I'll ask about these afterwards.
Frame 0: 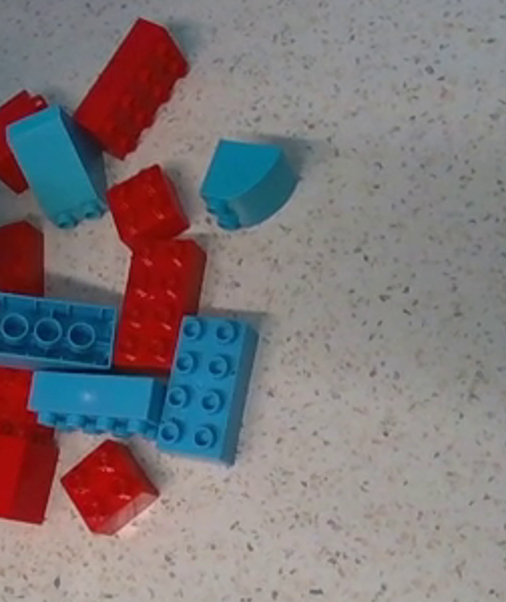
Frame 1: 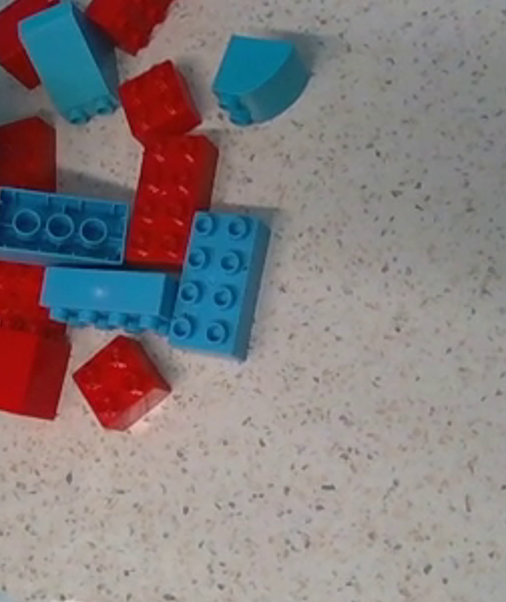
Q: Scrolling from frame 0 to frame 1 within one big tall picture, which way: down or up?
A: down
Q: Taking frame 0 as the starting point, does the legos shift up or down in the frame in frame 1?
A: up
